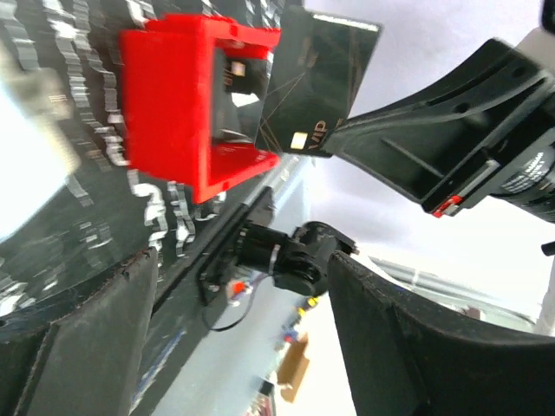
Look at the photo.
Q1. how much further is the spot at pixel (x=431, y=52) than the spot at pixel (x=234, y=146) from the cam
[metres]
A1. Roughly 0.162 m

